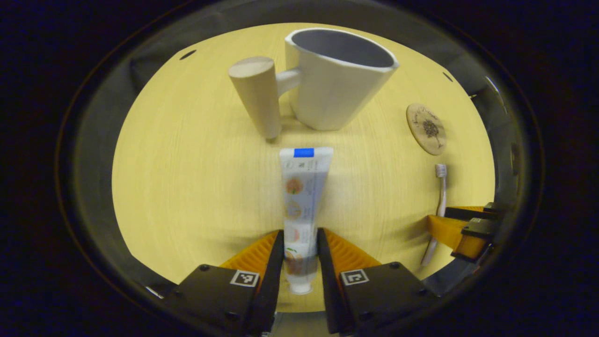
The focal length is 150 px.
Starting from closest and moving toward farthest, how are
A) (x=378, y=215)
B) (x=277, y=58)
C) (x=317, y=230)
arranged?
(x=317, y=230) < (x=378, y=215) < (x=277, y=58)

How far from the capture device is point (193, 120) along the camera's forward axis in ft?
0.551

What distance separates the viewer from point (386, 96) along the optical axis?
17.7 centimetres

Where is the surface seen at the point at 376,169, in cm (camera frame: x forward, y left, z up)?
(16.2, -9.3, 0.2)

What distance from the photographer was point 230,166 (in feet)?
0.522

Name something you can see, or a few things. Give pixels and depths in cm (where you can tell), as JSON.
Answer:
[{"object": "cup", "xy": [339, 77], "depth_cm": 6.9}, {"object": "single wooden handle", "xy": [256, 96]}]

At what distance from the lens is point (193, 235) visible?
0.146m

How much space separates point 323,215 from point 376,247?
9.2cm

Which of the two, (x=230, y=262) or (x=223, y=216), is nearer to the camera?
(x=230, y=262)

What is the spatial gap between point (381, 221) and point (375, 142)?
0.111 metres

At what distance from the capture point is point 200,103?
17.2 centimetres

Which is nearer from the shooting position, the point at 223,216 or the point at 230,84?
the point at 223,216

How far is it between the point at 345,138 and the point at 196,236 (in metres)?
0.238

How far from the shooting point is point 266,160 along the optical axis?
0.524 ft

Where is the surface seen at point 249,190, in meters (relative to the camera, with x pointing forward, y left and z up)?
(0.156, 0.055, -0.025)

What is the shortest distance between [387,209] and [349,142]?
10.6cm

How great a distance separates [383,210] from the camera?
15.6 cm

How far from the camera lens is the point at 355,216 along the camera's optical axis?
0.156 m
